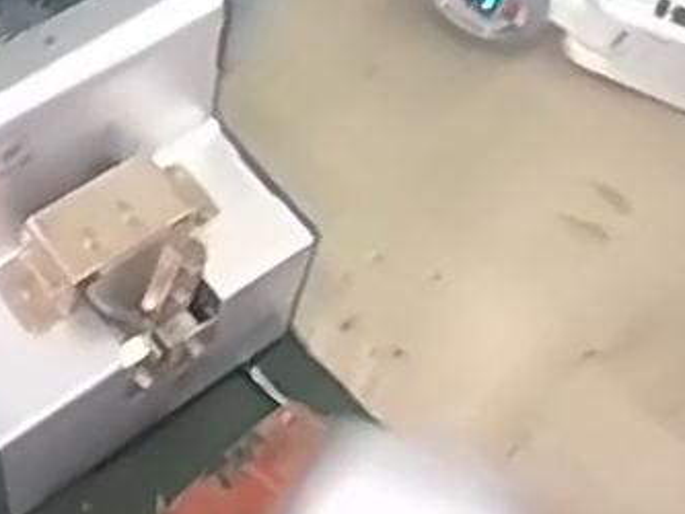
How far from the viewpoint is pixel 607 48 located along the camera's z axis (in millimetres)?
565

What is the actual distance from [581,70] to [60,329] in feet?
0.89

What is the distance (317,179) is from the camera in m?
0.53

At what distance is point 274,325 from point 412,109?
12.5cm

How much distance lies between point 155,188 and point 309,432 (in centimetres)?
9.5

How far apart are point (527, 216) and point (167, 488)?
182 mm

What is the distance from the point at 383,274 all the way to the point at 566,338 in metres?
0.07

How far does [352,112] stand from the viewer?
1.834ft

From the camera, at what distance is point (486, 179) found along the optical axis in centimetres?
55.1

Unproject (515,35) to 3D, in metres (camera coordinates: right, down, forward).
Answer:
(0.071, -0.093, 0.572)

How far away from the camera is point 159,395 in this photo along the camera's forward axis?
459mm

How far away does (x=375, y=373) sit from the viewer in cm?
50.1

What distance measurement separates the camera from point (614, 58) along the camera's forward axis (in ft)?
1.86

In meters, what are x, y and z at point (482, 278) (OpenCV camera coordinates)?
(0.052, 0.008, 0.527)

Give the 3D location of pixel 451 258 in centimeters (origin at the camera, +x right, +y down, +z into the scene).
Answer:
(4.1, 0.0, 52.9)

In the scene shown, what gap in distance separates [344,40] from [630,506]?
0.22 m

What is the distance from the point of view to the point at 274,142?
537mm

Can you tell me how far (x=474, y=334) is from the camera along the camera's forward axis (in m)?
0.52
